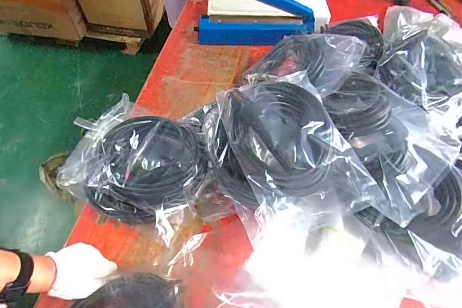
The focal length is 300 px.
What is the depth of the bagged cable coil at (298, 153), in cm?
64.3
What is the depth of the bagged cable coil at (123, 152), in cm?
71.2
